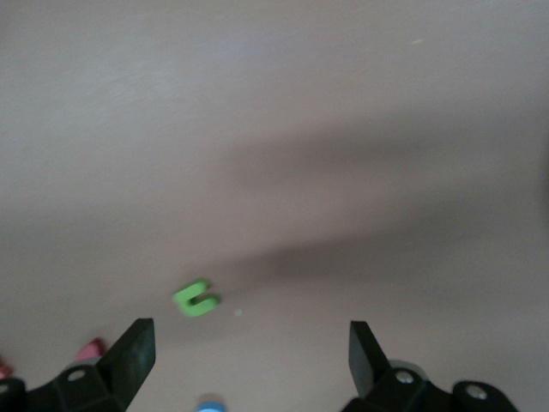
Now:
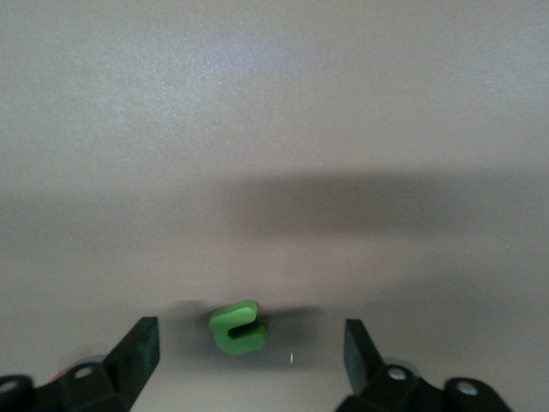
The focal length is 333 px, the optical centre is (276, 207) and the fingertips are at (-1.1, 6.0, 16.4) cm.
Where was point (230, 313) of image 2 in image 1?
[189, 288]
